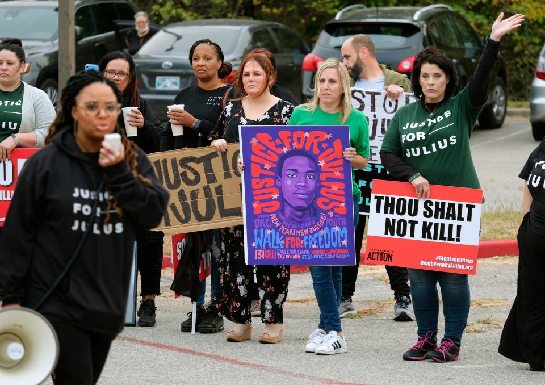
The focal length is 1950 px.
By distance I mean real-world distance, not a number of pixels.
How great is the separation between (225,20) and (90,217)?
77.7 feet

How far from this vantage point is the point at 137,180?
7184mm

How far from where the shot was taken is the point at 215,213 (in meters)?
12.7

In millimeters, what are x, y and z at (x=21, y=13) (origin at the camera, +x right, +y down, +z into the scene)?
(-3914, -2791, 30437)

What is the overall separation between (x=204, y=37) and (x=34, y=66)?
2.72m

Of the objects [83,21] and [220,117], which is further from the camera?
[83,21]

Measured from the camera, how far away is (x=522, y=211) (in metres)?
20.3

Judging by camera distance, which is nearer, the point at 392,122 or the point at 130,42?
the point at 392,122

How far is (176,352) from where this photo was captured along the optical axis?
12.1m

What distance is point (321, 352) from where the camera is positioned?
469 inches

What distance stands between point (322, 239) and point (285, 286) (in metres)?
0.53

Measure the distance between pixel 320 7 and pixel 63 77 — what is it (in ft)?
75.3

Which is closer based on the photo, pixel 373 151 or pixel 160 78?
pixel 373 151

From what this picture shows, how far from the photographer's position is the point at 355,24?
28406 mm

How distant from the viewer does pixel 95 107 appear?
7227 mm

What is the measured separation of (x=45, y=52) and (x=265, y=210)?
1655 cm

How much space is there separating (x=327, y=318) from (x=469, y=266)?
1.07 meters

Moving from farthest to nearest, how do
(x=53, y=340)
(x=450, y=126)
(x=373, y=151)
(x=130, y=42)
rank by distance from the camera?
(x=130, y=42)
(x=373, y=151)
(x=450, y=126)
(x=53, y=340)

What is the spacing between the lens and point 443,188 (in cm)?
1148

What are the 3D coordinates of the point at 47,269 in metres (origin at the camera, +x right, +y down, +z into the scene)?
(-0.83, 0.28, 7.19)

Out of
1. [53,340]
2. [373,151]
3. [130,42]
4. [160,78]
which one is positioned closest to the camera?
[53,340]

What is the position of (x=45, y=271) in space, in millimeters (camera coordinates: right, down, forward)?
(-834, 289, 7184)

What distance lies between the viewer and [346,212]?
12.2 meters
